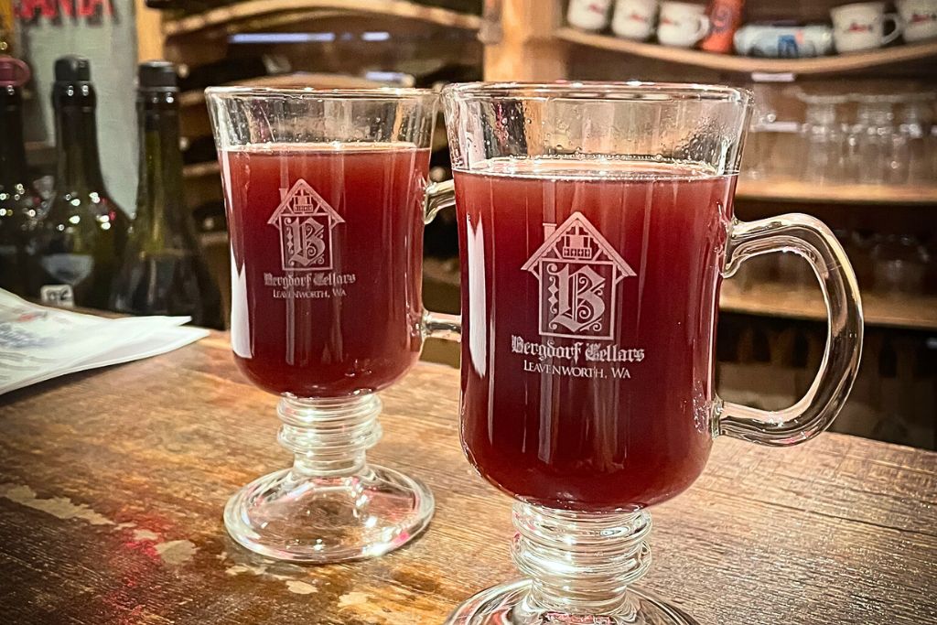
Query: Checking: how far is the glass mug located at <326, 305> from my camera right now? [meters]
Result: 0.432
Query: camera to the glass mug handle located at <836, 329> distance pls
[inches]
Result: 14.7
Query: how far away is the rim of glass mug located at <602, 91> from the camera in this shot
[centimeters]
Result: 35.0
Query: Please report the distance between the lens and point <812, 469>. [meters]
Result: 0.490
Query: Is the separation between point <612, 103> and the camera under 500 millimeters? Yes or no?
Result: Yes.
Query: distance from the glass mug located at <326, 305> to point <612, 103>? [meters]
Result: 0.122
